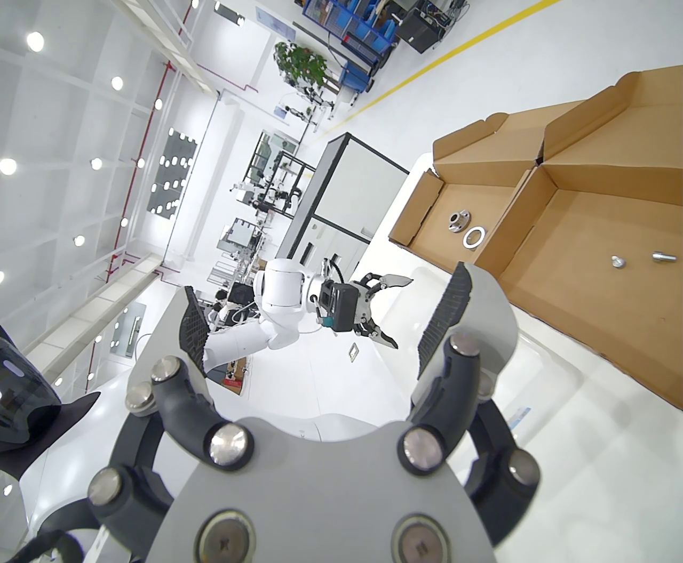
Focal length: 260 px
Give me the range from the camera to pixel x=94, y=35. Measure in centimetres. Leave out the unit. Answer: 286.0
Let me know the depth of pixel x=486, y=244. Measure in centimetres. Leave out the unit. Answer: 42.6
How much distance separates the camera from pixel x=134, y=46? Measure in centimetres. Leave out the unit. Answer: 358.0
